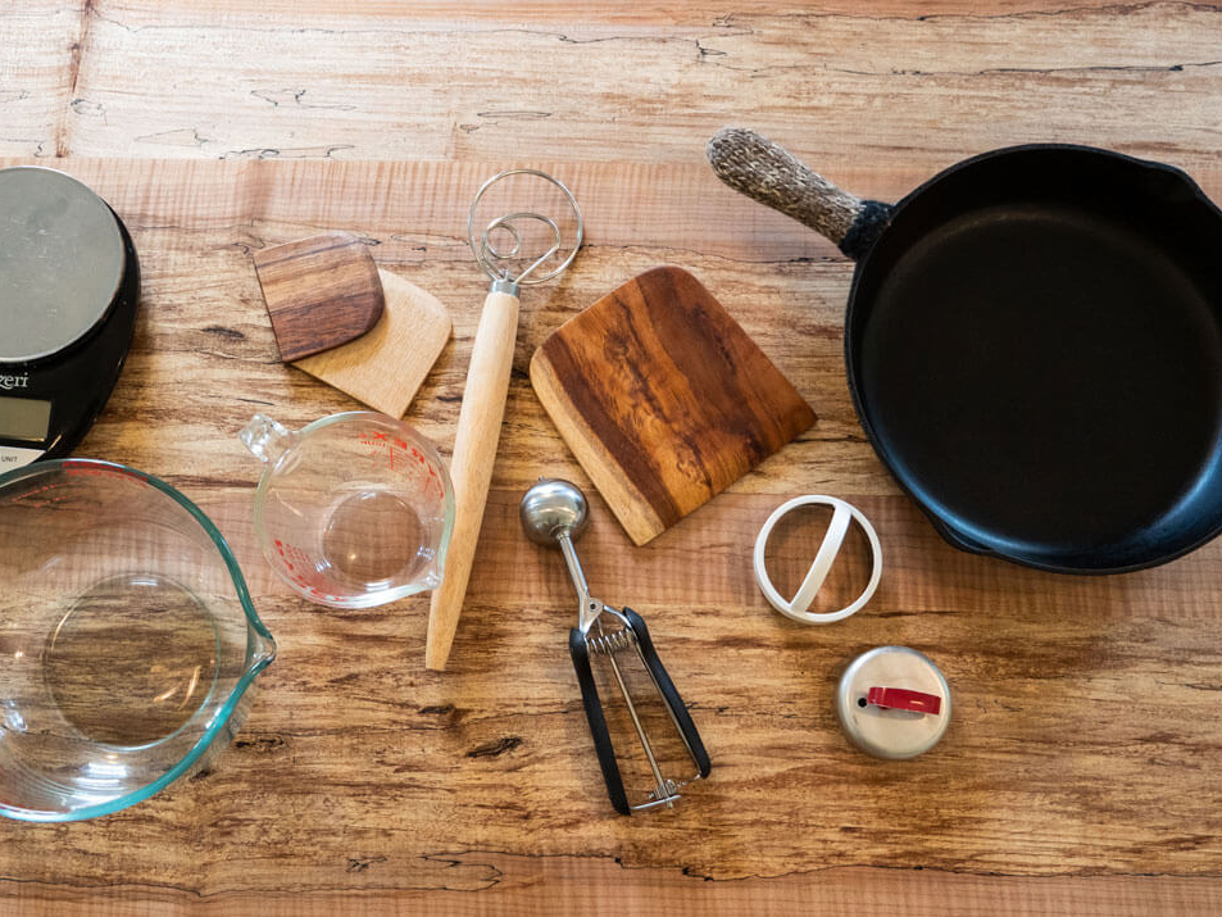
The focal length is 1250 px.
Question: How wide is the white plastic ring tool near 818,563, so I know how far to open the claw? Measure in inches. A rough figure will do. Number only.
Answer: 3

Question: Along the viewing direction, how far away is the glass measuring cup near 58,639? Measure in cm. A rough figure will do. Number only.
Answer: 81

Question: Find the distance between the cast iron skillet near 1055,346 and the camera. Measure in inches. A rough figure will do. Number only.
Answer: 33

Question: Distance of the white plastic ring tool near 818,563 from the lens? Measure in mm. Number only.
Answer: 769

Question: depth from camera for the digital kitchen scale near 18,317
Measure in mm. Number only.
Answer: 803

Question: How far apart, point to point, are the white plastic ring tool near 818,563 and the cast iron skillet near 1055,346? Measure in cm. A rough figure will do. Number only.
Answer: 23

